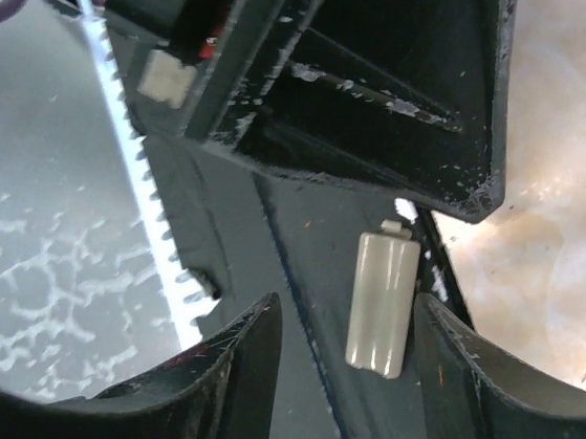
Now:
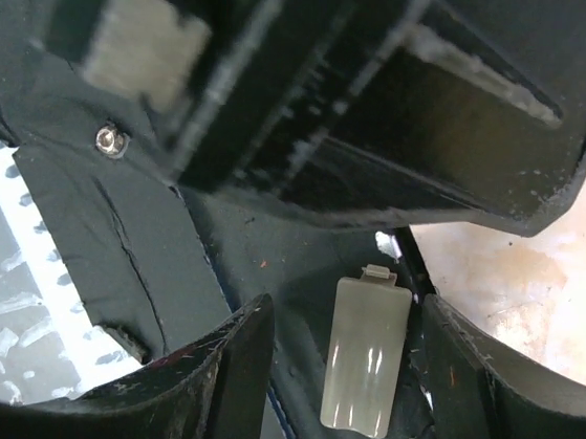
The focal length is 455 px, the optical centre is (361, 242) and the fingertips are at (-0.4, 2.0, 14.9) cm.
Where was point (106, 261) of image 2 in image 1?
[195, 219]
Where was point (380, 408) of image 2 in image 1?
[393, 350]
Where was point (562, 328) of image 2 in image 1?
[560, 285]
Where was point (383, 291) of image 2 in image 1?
[397, 244]
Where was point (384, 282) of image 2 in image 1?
[398, 236]
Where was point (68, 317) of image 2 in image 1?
[167, 265]
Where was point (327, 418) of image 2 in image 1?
[350, 358]
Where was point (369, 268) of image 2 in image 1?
[385, 224]
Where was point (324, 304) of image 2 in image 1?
[350, 254]
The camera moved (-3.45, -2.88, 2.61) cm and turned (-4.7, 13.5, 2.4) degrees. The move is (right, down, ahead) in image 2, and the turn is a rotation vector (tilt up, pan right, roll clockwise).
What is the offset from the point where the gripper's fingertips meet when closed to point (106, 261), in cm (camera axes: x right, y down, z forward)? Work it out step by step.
Same point in image 1: (195, 219)
Lens distortion: small
Without the rotation = (195, 219) rotated by (4.7, -13.5, -2.4) degrees = (56, 186)
Parallax in y = 186 - 261 = -75 px
Pixels from centre = 186 - 242 = -56 px
Depth = (focal length · move down - pixels from centre · move ahead) / parallax = (455 · (-2.88) - (-56) · 2.61) / (-75) = (-1310.4 - (-146.16)) / (-75) = -1164.24 / (-75) = 15.5 cm
Right of the camera = (x - centre x) · depth / focal length = (106 - 361) · 15.5 / 455 = -8.7 cm
Down from the camera = (y - centre y) · depth / focal length = (261 - 242) · 15.5 / 455 = 0.6 cm
From the fingertips = (right, down, depth) - fingertips = (-8.7, 0.6, 15.5) - (-0.4, 2.0, 14.9) = (-8.3, -1.4, 0.6) cm
Between the fingers? no
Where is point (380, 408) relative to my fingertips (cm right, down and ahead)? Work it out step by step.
Same point in image 1: (393, 350)
Lens distortion: small
Without the rotation = (393, 350) rotated by (4.7, -13.5, -2.4) degrees = (289, 313)
Parallax in y = 313 - 408 = -95 px
Pixels from centre = 313 - 242 = 71 px
Depth = (focal length · move down - pixels from centre · move ahead) / parallax = (455 · (-2.88) - 71 · 2.61) / (-95) = (-1310.4 - 185.31) / (-95) = -1495.71 / (-95) = 15.7 cm
Right of the camera = (x - centre x) · depth / focal length = (380 - 361) · 15.7 / 455 = 0.7 cm
Down from the camera = (y - centre y) · depth / focal length = (408 - 242) · 15.7 / 455 = 5.7 cm
From the fingertips = (right, down, depth) - fingertips = (0.7, 5.7, 15.7) - (-0.4, 2.0, 14.9) = (1.1, 3.7, 0.8) cm
Between the fingers? no
